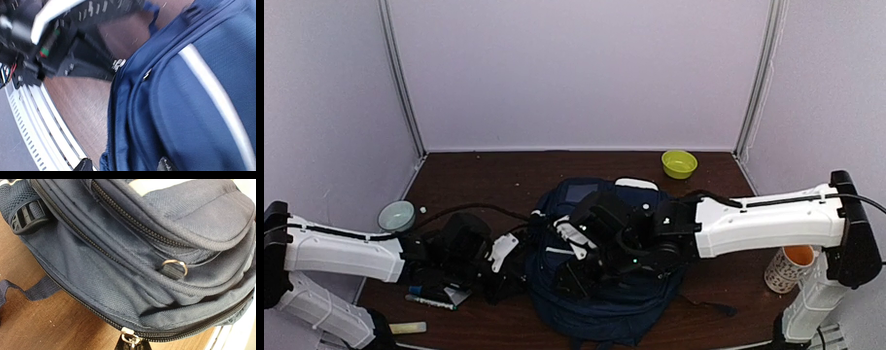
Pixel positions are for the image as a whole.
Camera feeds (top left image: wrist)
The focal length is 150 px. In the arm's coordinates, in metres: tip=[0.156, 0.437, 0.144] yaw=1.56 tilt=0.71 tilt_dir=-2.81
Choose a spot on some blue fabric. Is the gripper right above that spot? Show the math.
Blue fabric: pixel (191, 111)
Going straight down, the gripper lands at: (137, 152)
Error right in the image ≈ 0.049 m
Error up in the image ≈ 0.035 m
Image right, in the arm's axes = (cos(yaw), sin(yaw)) = (cos(1.56), sin(1.56)) = (0.011, 1.000)
Image up, in the arm's axes = (-sin(yaw), cos(yaw)) = (-1.000, 0.011)
Move = error right × image right + error up × image up = 0.049 × (0.011, 1.000) + 0.035 × (-1.000, 0.011) = (-0.034, 0.049) m
Goal = tip + move = (0.156, 0.437) + (-0.034, 0.049) = (0.122, 0.486) m
Distance to move = √((-0.034)² + 0.049²) = 0.060 m
Lined up (within 0.02 m)? 0.060 ≥ 0.02, so no
